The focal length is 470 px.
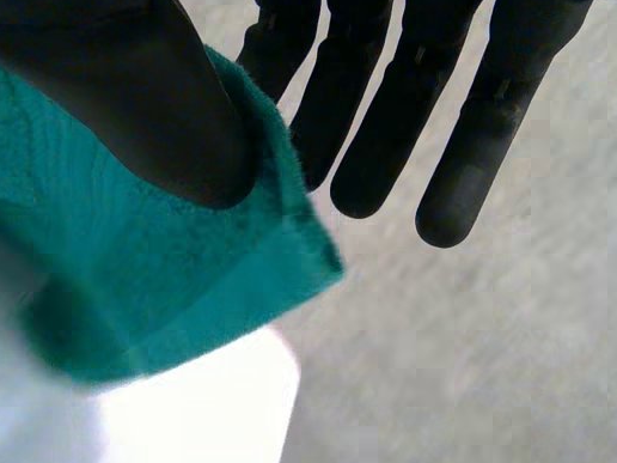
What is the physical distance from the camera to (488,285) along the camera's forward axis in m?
0.659

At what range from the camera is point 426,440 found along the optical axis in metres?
0.734

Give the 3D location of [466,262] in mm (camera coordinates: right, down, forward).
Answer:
(219, 43, 656)

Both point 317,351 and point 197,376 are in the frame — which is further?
point 317,351

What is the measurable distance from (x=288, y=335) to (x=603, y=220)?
1.517 ft

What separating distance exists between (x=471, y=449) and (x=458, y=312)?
0.228 meters

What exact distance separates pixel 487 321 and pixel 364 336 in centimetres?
17.6

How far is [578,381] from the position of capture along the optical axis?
67.3 centimetres

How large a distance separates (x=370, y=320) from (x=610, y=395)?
0.352 meters

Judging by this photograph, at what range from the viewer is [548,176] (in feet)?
2.020

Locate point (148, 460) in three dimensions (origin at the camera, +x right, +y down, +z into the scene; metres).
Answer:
(-0.132, 0.189, 0.384)

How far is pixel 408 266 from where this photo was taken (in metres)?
0.668

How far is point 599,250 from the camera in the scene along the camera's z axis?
62.7 centimetres

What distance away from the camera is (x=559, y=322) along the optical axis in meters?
0.657

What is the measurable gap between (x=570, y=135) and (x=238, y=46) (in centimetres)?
44.3

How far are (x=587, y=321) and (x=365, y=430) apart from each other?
36.3 centimetres

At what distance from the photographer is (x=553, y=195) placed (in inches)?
24.41

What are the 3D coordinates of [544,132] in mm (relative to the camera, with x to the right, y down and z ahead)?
(301, -127, 604)

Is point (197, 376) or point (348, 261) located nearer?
point (197, 376)

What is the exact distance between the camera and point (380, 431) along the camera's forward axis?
743mm
